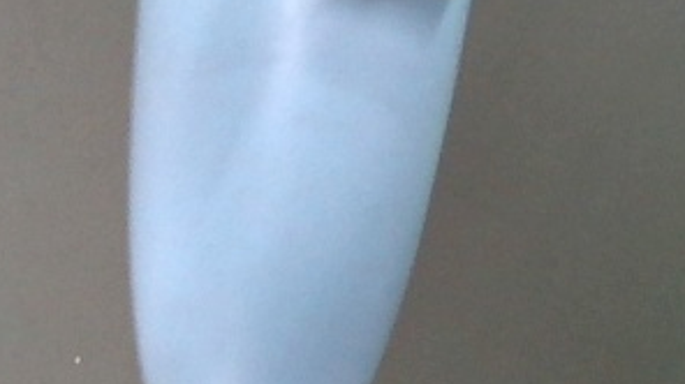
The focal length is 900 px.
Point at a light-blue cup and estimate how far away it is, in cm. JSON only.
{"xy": [297, 75], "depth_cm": 18.2}
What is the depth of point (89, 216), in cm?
56.0
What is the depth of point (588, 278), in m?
0.608
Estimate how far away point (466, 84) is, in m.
0.535
